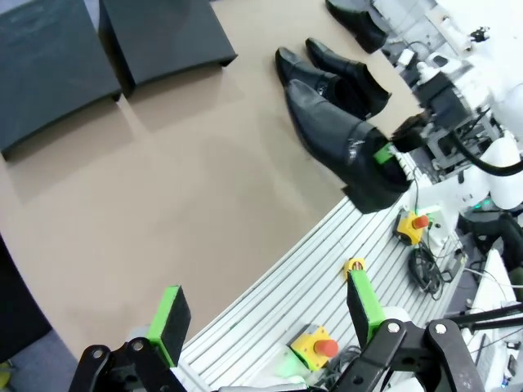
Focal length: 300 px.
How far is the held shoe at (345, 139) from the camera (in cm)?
49.8
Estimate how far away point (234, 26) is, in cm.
64.1
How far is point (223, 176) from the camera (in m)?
0.504
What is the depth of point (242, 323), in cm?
57.6
